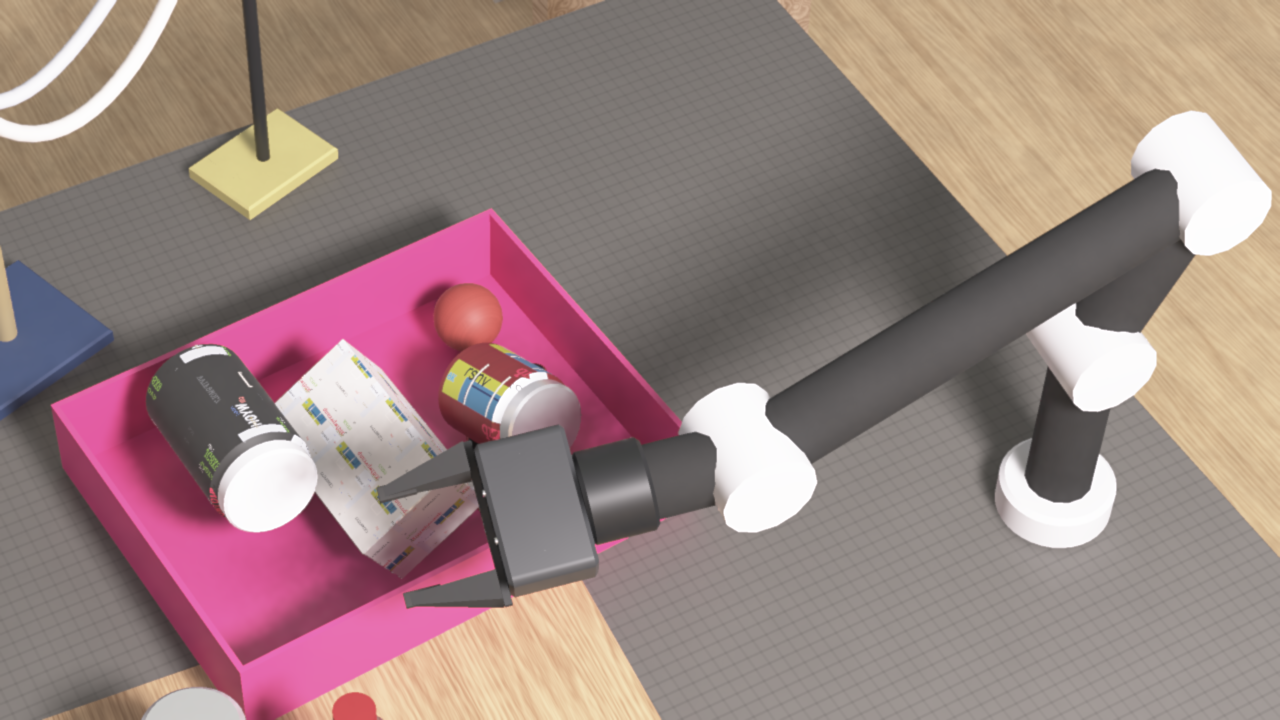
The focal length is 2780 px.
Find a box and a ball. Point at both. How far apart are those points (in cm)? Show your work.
Box: at (370, 453), depth: about 210.8 cm
Ball: at (467, 316), depth: about 224.7 cm
Difference in the image plane: about 12.4 cm
Depth difference = 224.7 - 210.8 = 13.9 cm
Total distance = sqrt(difference in the image plane^2 + depth difference^2) = sqrt(12.4^2 + 13.9^2) = 18.6 cm
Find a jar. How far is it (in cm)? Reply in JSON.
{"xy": [504, 396], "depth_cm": 212.7}
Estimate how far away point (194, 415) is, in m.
2.08
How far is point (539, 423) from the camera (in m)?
2.13
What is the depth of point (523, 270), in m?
2.28
